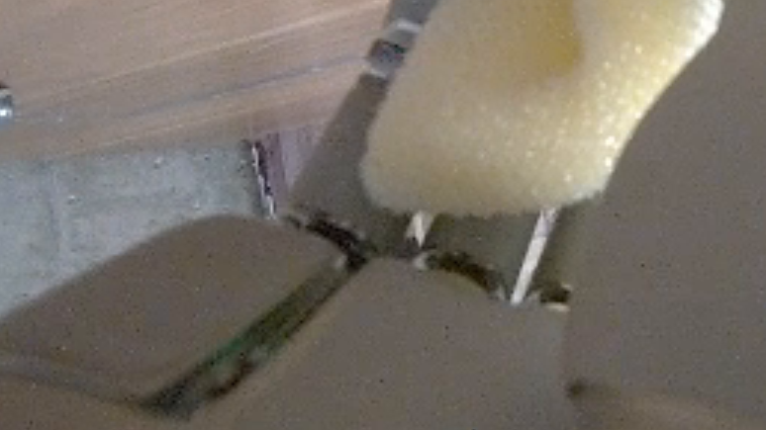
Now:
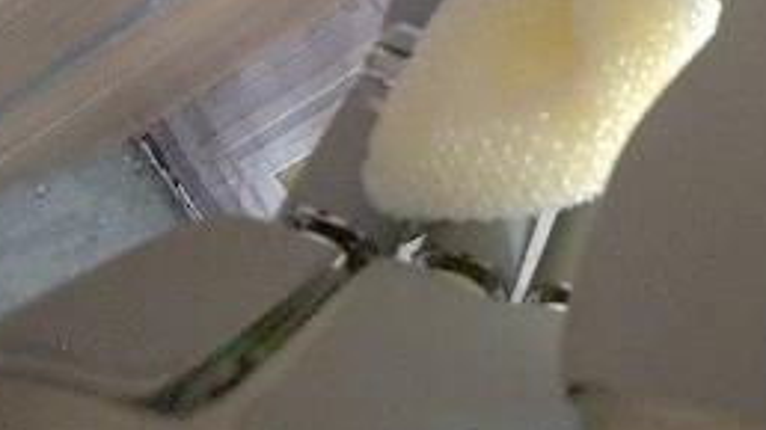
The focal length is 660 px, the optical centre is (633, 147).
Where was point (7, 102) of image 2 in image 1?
[168, 105]
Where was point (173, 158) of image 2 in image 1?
[272, 168]
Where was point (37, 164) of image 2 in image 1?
[165, 144]
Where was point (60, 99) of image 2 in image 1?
[208, 109]
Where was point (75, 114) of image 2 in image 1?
[213, 120]
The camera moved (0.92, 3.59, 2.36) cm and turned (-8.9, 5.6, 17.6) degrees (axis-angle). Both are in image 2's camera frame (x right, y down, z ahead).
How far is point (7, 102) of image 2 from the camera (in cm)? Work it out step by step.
Match in image 1: (168, 105)
Lens distortion: small
With the camera's turn undone = (168, 105) rotated by (8.9, -5.6, -17.6) degrees = (56, 161)
Parallax in y = 161 - 102 = 59 px
Pixels from centre = 161 - 147 = 14 px
Depth = (focal length · move down - pixels from centre · move ahead) / parallax = (660 · 3.59 - 14 · 2.36) / 59 = (2369.4 - 33.04) / 59 = 2336.36 / 59 = 39.6 cm
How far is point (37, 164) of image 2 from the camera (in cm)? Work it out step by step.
Match in image 1: (165, 144)
Lens distortion: small
With the camera's turn undone = (165, 144) rotated by (8.9, -5.6, -17.6) degrees = (71, 202)
Parallax in y = 202 - 164 = 38 px
Pixels from centre = 202 - 147 = 55 px
Depth = (focal length · move down - pixels from centre · move ahead) / parallax = (660 · 3.59 - 55 · 2.36) / 38 = (2369.4 - 129.8) / 38 = 2239.6 / 38 = 58.9 cm
